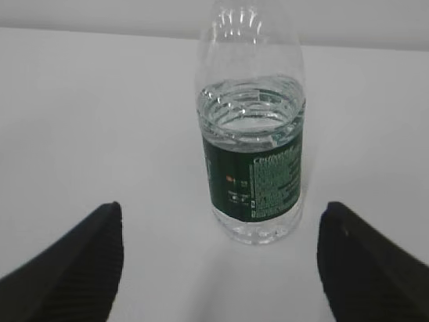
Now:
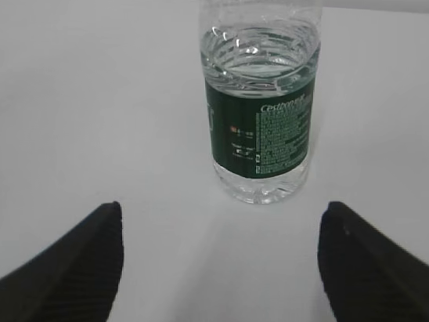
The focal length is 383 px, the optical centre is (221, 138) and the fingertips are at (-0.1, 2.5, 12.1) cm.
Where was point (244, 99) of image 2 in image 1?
[238, 153]
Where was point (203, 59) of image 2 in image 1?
[199, 116]
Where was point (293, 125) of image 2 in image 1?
[284, 173]
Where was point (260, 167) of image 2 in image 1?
[255, 211]
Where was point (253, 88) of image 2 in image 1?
[245, 142]
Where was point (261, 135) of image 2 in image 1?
[254, 183]
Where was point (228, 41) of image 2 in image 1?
[222, 99]
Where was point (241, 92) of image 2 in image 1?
[235, 147]
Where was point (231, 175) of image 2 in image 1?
[228, 219]
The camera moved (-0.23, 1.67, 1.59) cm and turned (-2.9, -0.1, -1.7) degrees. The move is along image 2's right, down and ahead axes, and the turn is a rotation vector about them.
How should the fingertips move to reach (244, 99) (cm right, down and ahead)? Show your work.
Match in image 1: (238, 153)
Lens distortion: small
Without the rotation = (238, 153) rotated by (2.9, 0.1, 1.7) degrees = (238, 134)
Parallax in y = 134 - 99 = 35 px
Pixels from centre = 134 - 138 = -4 px
Depth = (focal length × move down - pixels from centre × move ahead) / parallax = (383 × 1.67 - (-4) × 1.59) / 35 = (639.61 - (-6.36)) / 35 = 645.97 / 35 = 18.5 cm
Right of the camera = (x - centre x) × depth / focal length = (244 - 221) × 18.5 / 383 = 1.1 cm
Down from the camera = (y - centre y) × depth / focal length = (99 - 138) × 18.5 / 383 = -1.9 cm
Offset = (right, down, depth) - fingertips = (1.1, -1.9, 18.5) - (-0.1, 2.5, 12.1) = (1.2, -4.4, 6.4) cm
Is that point where the fingertips would close? no
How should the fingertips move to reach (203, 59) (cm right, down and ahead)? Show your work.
Match in image 1: (199, 116)
Lens distortion: small
Without the rotation = (199, 116) rotated by (2.9, 0.1, 1.7) degrees = (201, 96)
Parallax in y = 96 - 59 = 37 px
Pixels from centre = 96 - 138 = -42 px
Depth = (focal length × move down - pixels from centre × move ahead) / parallax = (383 × 1.67 - (-42) × 1.59) / 37 = (639.61 - (-66.78)) / 37 = 706.39 / 37 = 19.1 cm
Right of the camera = (x - centre x) × depth / focal length = (203 - 221) × 19.1 / 383 = -0.9 cm
Down from the camera = (y - centre y) × depth / focal length = (59 - 138) × 19.1 / 383 = -3.9 cm
Offset = (right, down, depth) - fingertips = (-0.9, -3.9, 19.1) - (-0.1, 2.5, 12.1) = (-0.8, -6.4, 7.0) cm
Is that point where the fingertips would close? no
